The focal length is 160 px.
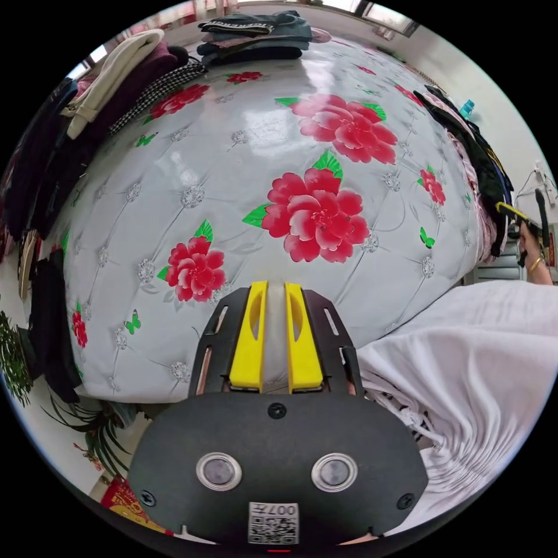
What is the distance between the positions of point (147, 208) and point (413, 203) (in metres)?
0.390

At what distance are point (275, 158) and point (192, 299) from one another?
202mm

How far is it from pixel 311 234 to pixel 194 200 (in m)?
0.149

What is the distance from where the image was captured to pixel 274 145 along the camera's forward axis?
174 millimetres

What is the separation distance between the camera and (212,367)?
6.4 cm

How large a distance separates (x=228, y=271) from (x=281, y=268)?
2.25 inches

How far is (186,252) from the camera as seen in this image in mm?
170

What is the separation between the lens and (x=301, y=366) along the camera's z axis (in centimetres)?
6.8

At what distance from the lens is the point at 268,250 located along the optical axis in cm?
17.5

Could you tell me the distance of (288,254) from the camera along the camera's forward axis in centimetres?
17.6

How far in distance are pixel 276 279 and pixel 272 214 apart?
0.243ft

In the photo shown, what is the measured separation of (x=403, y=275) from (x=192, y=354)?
28.7 cm

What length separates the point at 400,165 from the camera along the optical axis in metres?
0.185

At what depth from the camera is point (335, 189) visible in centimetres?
18.0

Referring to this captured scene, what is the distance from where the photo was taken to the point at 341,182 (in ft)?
0.590

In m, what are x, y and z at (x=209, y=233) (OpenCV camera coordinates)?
(-0.083, -0.058, 0.172)

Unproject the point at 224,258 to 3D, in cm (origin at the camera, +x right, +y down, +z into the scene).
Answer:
(-6.4, -2.8, 17.3)

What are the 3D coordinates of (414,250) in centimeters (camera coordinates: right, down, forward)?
(18.8, -4.8, 18.4)
